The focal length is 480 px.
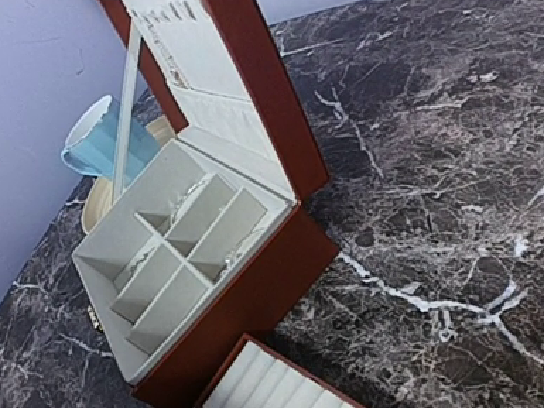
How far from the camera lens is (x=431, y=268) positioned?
0.298 meters

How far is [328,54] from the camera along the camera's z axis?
1.771 feet

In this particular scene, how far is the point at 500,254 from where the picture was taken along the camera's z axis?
0.897ft

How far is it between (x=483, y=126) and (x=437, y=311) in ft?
0.493

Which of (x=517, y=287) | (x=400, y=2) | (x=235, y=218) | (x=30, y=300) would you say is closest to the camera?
(x=517, y=287)

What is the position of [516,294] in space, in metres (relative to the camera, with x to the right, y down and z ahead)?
(0.141, 0.049, 0.252)

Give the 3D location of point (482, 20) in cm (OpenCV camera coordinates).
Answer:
(20.4, -17.4, 41.3)

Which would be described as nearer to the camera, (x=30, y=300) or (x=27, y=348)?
(x=27, y=348)

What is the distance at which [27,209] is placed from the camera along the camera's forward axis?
77.3cm

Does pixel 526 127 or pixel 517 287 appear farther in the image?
pixel 526 127

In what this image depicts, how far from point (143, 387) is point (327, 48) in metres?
0.420

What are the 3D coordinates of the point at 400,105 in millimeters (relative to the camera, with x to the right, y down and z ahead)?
(114, -87, 412)

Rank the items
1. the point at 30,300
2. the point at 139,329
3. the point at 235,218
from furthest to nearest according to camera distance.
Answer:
the point at 30,300 → the point at 235,218 → the point at 139,329

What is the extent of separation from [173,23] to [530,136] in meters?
0.278

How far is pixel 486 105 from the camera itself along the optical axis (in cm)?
35.1

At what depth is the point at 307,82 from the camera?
1.736 ft

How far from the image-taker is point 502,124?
331mm

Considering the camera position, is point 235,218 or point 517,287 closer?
point 517,287

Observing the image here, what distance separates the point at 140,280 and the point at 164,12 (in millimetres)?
235

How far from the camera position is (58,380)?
462mm

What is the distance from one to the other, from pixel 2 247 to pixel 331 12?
0.649m

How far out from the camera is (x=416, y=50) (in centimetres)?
44.6

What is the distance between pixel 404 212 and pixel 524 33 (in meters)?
0.203
